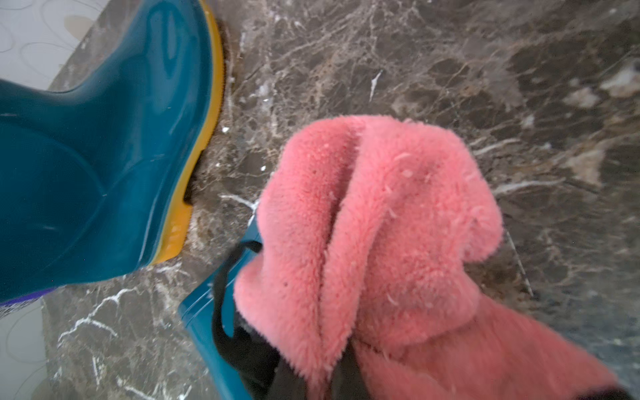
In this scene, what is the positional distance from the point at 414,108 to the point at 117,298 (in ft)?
1.334

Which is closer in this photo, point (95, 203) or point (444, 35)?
point (444, 35)

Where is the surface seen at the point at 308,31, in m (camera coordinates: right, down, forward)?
(-0.007, -0.115, 0.166)

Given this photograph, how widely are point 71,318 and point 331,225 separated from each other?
53.5cm

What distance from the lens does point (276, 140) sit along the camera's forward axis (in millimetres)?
180

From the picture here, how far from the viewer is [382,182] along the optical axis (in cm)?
7.7

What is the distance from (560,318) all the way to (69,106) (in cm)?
30.2

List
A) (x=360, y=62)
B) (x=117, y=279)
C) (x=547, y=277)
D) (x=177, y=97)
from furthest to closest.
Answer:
(x=117, y=279), (x=177, y=97), (x=360, y=62), (x=547, y=277)

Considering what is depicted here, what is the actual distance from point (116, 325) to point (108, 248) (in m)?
0.201

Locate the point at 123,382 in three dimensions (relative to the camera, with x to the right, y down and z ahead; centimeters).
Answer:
(-25.9, 22.7, 29.5)

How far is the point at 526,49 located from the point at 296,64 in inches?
5.37

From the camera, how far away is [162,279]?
252 mm

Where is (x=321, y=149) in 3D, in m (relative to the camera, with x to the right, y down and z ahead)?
(0.001, -0.017, 0.085)

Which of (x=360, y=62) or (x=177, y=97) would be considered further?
(x=177, y=97)

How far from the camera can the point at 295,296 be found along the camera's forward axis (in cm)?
7.5

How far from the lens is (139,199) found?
0.185m

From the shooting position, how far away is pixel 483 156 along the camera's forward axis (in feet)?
0.391

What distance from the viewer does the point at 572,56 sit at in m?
0.104

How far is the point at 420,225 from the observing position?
8.1cm

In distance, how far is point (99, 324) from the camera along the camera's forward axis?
1.062ft

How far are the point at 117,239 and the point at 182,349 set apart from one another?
0.132 metres

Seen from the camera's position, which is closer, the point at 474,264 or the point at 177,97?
the point at 474,264

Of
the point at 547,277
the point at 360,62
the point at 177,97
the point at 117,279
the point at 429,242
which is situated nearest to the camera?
the point at 429,242
